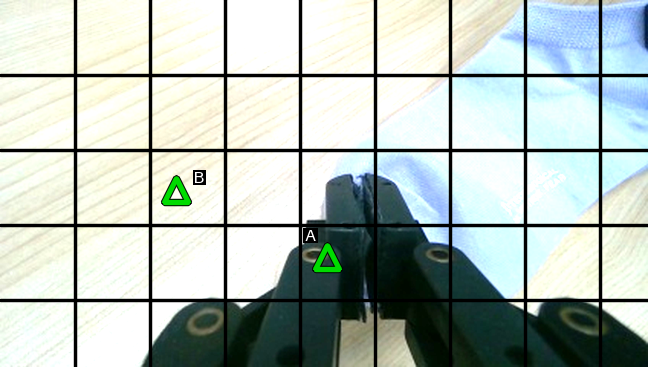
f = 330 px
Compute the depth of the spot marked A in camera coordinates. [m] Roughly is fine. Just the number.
0.07

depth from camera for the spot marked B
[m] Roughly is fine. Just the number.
0.13

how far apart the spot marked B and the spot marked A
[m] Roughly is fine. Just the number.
0.09

